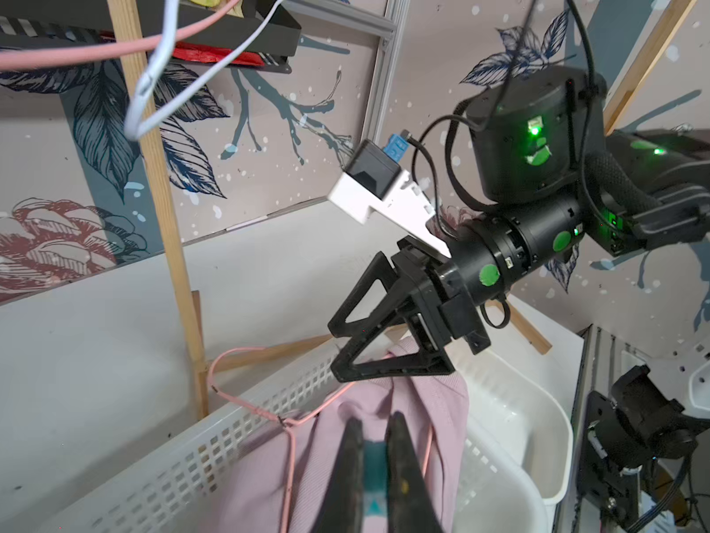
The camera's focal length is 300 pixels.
[request] How far is point <326, 510> from me, looking through this camera?
[reply] 63 mm
[request] Give me the range from the camera to the teal clothespin seen at <376, 465>.
[reply] 79 mm
[request] what depth is point <23, 254> at
[reply] 464 mm
[request] So how far away from us is point <637, 506> in this picture?
[reply] 383 mm
